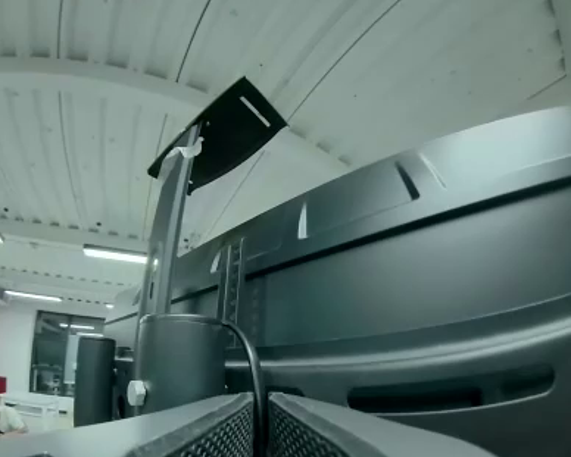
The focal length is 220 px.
> please estimate depth for pixel (x=311, y=419)
6.4 cm
> Could you estimate how far pixel (x=152, y=260) is from the camera?
21.4 cm
> Along the viewing direction, how far away is pixel (x=367, y=132)?
169.6 cm
> Next, the distance between pixel (x=317, y=325) and pixel (x=152, y=260).
18.5 cm
